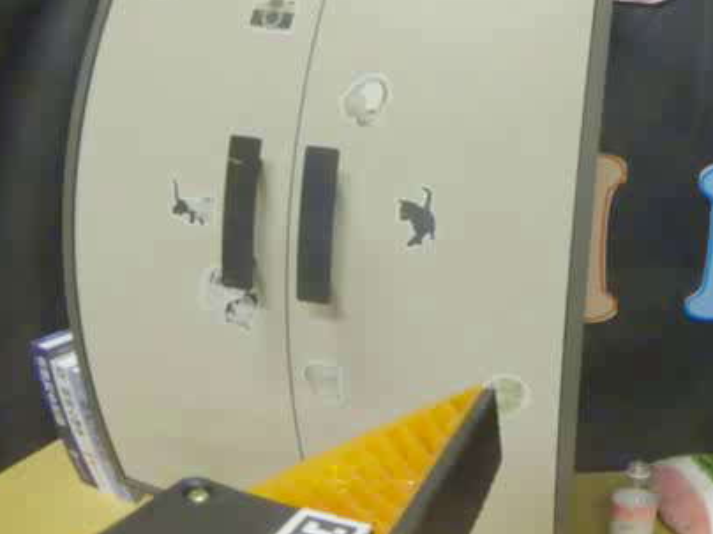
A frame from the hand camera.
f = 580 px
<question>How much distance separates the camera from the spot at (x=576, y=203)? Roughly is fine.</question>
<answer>49 centimeters</answer>
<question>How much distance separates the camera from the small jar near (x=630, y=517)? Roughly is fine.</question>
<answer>71 centimeters</answer>
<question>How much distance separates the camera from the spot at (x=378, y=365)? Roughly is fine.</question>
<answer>58 centimeters</answer>
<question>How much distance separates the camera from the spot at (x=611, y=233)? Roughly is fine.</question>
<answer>88 centimeters</answer>
